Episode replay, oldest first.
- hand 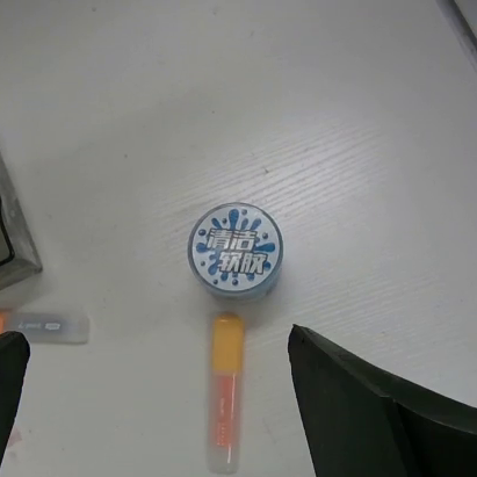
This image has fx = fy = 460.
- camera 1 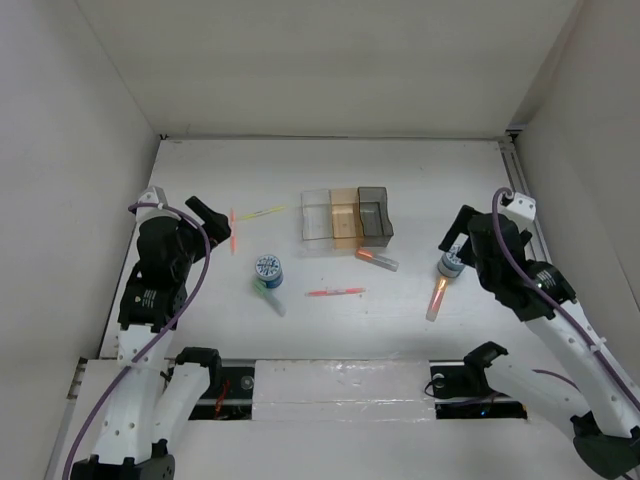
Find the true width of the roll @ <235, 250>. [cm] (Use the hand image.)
Roughly 6.4 cm.
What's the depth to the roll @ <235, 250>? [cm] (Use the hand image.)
Roughly 30.7 cm.
